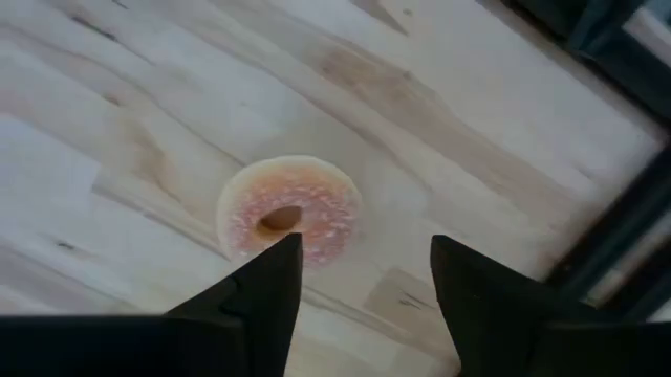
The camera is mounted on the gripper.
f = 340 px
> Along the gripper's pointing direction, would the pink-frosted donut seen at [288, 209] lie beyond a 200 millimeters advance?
no
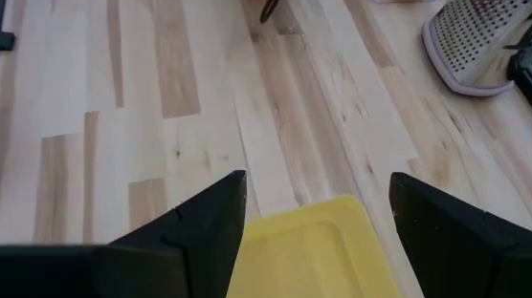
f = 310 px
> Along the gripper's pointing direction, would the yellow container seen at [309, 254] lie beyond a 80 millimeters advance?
yes
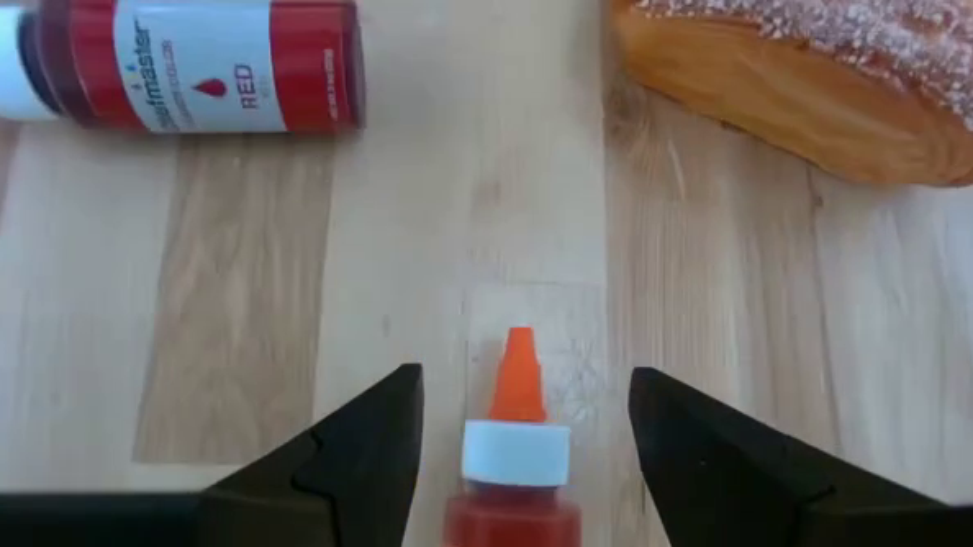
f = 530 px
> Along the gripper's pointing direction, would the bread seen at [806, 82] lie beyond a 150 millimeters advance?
no
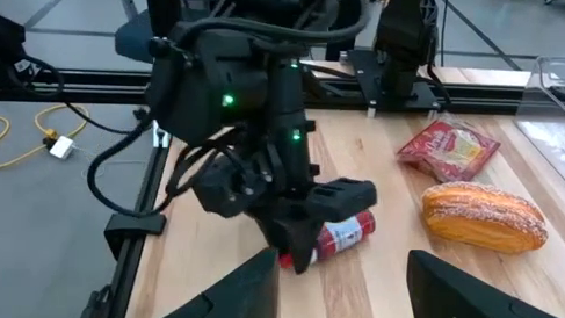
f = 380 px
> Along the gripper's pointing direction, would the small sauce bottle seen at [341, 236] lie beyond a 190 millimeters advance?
yes
